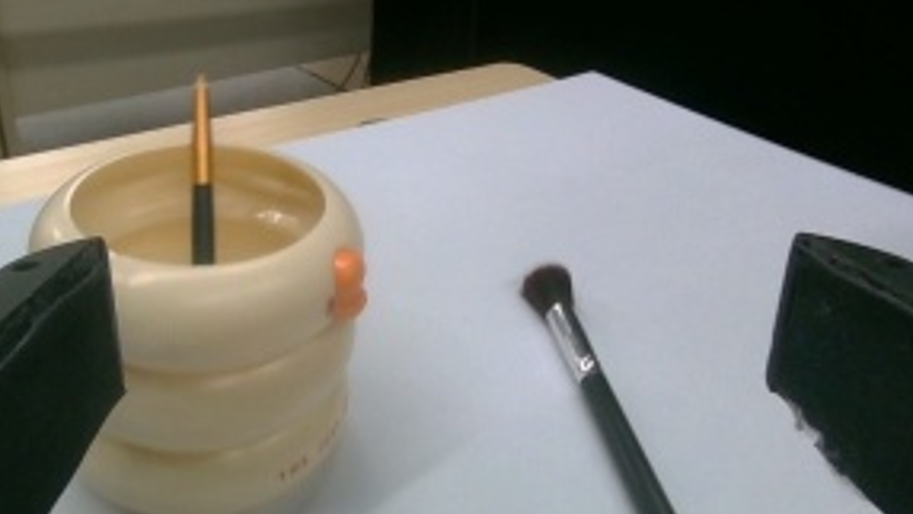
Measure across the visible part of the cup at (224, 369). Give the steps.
Physical span ~ 12.5 cm
Endpoints: (175, 147), (255, 506)
Span in the image = sqrt((255 - 175)**2 + (506 - 147)**2) = 368 px
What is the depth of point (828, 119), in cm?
96.6
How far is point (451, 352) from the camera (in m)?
0.314
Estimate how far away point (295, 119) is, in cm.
57.1
